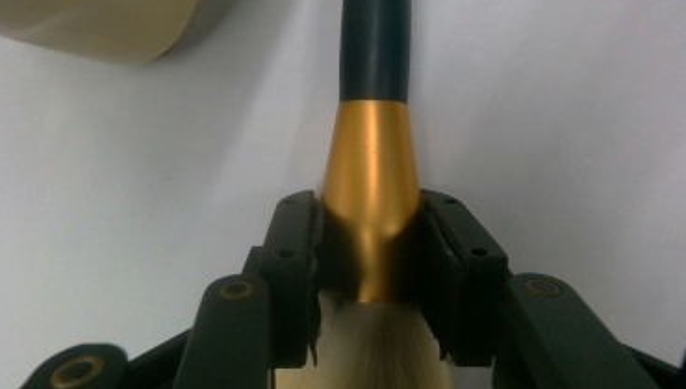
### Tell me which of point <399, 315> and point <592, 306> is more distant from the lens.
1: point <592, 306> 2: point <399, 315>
1

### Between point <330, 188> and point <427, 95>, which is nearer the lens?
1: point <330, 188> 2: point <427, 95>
1

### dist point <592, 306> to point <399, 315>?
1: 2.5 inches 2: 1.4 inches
1

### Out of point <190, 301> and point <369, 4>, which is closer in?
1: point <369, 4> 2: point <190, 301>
1

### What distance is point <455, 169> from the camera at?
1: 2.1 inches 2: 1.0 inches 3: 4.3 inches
3

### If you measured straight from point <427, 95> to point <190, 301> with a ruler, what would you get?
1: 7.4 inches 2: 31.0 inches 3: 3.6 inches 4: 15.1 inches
3

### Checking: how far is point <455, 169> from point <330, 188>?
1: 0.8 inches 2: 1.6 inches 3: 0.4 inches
2

